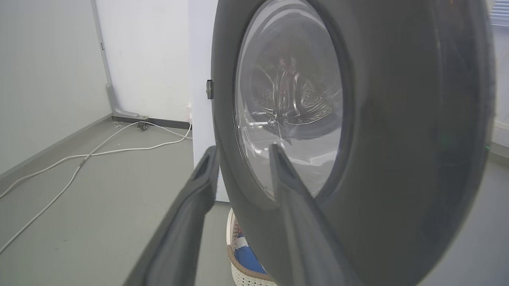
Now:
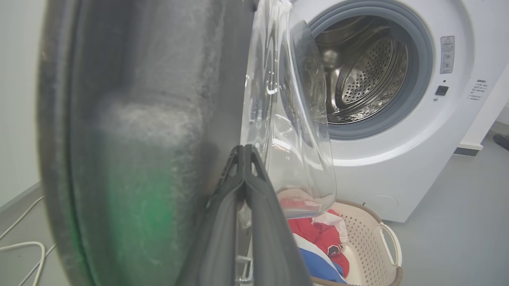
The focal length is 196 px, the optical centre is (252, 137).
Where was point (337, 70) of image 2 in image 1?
[295, 74]
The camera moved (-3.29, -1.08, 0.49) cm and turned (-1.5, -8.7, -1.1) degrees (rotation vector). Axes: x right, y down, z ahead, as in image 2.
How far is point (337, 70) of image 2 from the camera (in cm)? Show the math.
Same point in image 1: (295, 74)
Lens distortion: small
With the camera's turn undone = (295, 74) rotated by (1.5, 8.7, 1.1) degrees = (329, 66)
Shift in x = 329 - 337 = -8 px, too small to triangulate
Depth ≈ 78.5 cm
